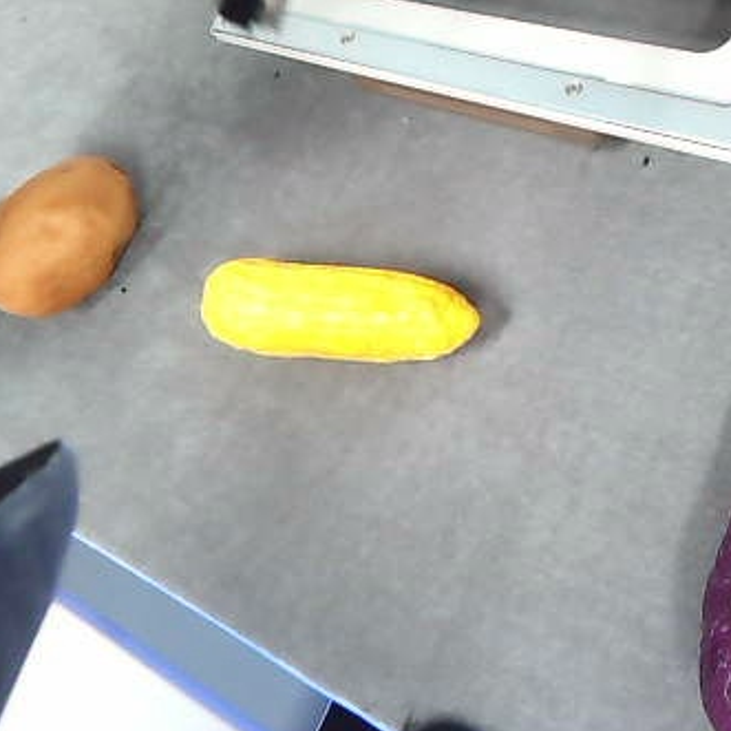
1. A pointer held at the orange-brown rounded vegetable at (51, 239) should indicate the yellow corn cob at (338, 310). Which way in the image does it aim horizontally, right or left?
right
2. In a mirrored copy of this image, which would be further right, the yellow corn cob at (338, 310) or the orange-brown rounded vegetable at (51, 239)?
the orange-brown rounded vegetable
